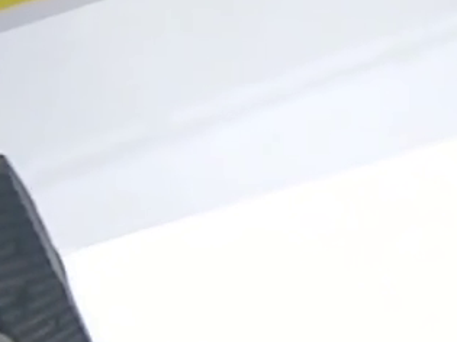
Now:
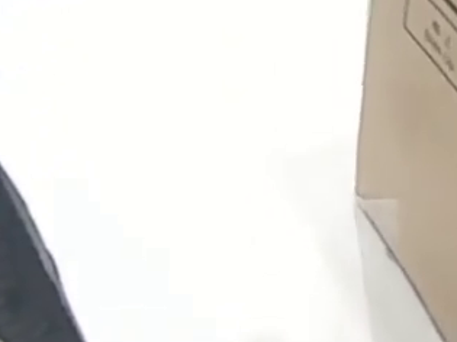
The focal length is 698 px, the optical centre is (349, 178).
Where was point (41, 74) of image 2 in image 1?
[252, 276]
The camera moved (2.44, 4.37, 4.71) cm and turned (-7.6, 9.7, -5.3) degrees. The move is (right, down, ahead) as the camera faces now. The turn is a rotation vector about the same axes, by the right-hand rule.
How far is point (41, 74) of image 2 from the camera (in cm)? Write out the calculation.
In image 1: (252, 276)
Lens distortion: too large to triangulate
Depth ≈ 31.4 cm
